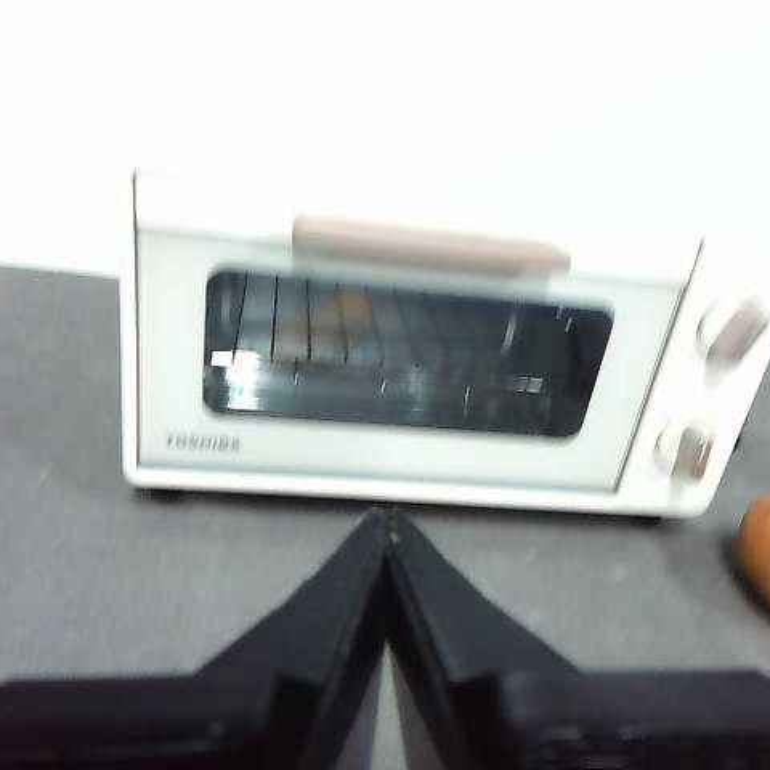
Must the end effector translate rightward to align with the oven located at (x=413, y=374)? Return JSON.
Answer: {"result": true}
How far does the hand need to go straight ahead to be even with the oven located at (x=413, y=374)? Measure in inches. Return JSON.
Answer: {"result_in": 11.1}
